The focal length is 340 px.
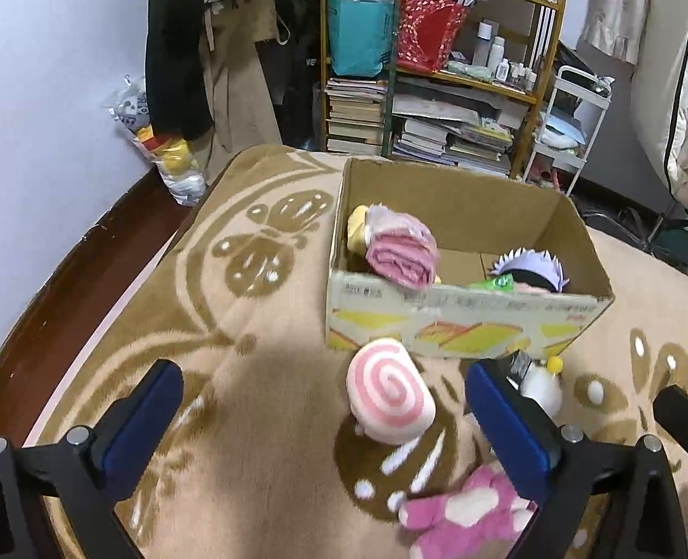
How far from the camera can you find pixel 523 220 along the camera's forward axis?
13.29 inches

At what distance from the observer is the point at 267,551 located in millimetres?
197

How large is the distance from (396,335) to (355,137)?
3.029ft

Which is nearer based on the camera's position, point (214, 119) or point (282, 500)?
point (282, 500)

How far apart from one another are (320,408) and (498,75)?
106.8cm

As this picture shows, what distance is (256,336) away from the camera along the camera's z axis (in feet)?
1.040

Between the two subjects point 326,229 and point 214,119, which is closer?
point 326,229

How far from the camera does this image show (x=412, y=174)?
31.3cm

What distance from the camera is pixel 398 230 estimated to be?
211 mm

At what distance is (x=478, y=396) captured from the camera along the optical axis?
100mm

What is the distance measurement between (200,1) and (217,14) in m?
0.066

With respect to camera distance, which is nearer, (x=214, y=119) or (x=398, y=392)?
(x=398, y=392)

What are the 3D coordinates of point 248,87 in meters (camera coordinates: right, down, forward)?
(-0.282, -0.578, 0.870)

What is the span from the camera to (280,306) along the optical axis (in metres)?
0.339

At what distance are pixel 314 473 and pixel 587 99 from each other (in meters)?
1.102

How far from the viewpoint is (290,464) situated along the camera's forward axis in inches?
9.66

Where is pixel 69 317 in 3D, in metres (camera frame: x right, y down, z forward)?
(-0.858, 0.131, 0.797)

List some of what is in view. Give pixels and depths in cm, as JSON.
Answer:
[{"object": "pink swirl toy", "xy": [391, 390], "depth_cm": 23.6}]
